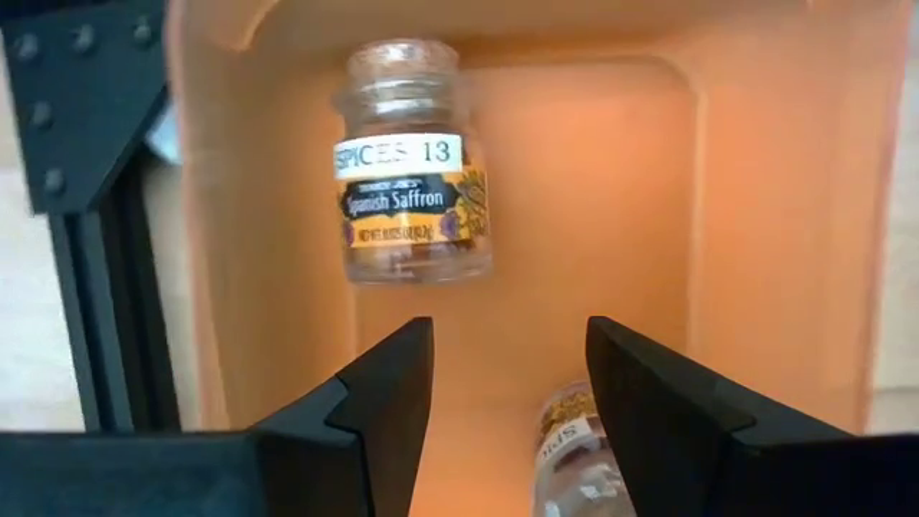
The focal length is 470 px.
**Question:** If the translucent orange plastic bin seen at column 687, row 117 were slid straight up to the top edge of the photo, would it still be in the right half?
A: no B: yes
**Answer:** B

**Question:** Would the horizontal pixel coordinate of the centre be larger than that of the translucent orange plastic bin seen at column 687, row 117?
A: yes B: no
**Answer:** B

